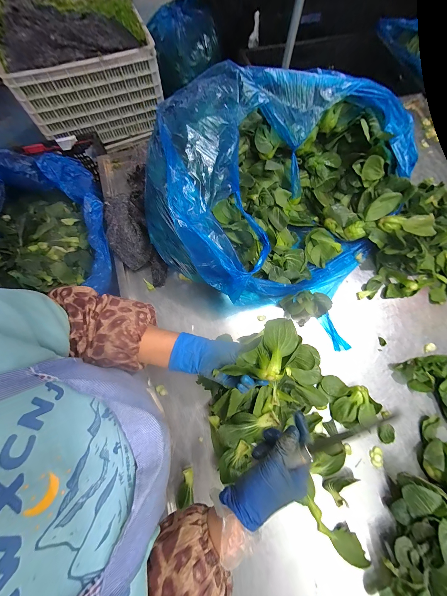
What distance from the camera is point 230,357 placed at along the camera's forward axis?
0.319 metres

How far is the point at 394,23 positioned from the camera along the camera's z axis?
0.903 meters

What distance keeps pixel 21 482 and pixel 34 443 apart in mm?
23

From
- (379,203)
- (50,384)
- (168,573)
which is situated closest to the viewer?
(50,384)

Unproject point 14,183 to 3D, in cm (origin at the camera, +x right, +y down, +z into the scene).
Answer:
(-64.0, -35.1, 66.9)

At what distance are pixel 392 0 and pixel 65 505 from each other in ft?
5.918

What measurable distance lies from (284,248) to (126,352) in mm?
406

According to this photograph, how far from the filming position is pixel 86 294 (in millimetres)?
336

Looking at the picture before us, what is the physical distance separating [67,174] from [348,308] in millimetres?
865

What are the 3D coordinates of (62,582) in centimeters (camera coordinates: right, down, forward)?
(-11.4, 20.3, 15.5)

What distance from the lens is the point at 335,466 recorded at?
0.442 metres

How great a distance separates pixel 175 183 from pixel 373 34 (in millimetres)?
1155

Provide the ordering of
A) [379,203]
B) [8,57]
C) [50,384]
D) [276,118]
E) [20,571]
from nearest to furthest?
1. [20,571]
2. [50,384]
3. [276,118]
4. [379,203]
5. [8,57]

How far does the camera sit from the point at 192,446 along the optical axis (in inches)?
17.79

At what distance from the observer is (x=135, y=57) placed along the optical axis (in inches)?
36.01

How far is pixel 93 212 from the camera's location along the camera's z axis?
0.554 m

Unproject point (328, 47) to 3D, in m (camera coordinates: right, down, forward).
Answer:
(0.429, -1.020, 0.888)

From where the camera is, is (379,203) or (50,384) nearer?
(50,384)

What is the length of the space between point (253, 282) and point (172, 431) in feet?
1.163

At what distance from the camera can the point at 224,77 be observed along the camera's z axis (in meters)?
0.404

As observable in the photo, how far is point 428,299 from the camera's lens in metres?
0.552

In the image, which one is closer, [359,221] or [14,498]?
[14,498]

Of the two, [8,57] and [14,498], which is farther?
[8,57]
